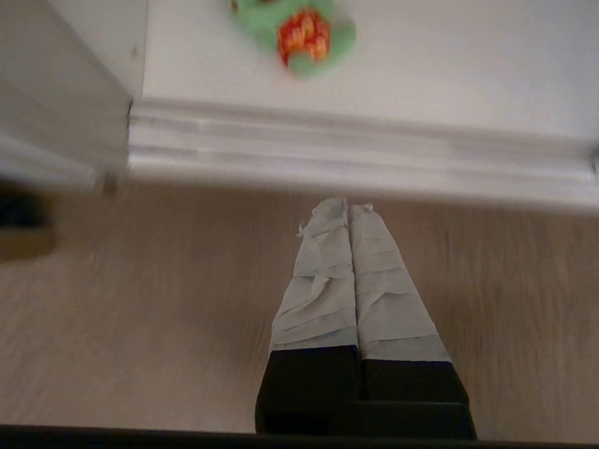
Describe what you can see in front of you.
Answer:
My two gripper fingers, wrapped in pale tape, point forward over a brown, wood-look surface. Beyond them is a pale ledge or track, and past that a white surface with a blurry green item that has a red and yellow patch. Part of a pale panel is visible on the left.
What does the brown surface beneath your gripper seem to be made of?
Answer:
It seems to be wood or a wood-look material.
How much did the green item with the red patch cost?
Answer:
Can't tell from the photo.
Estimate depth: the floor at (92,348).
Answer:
63.0 cm
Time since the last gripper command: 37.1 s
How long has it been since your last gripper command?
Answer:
It has been 37.1 seconds since my last gripper command.
